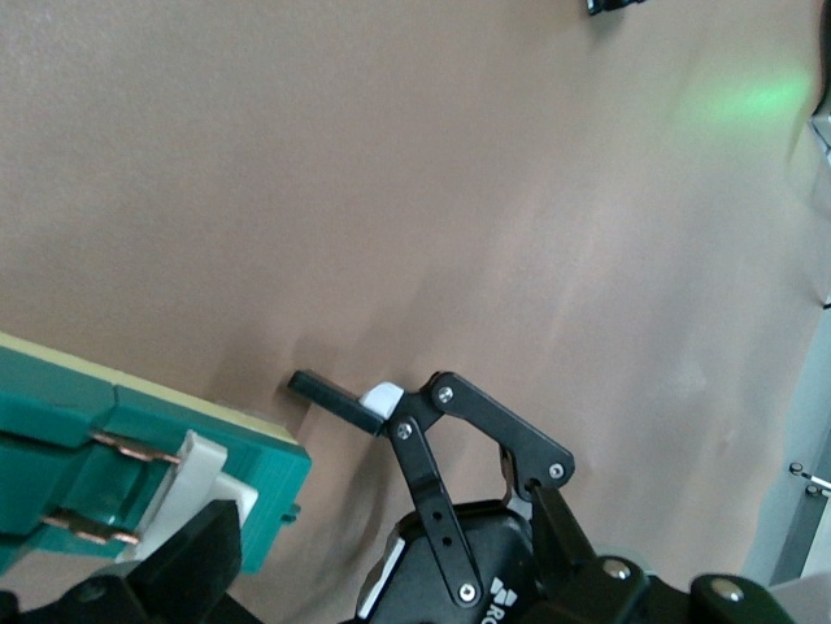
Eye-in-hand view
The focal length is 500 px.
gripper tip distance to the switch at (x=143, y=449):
0.074m
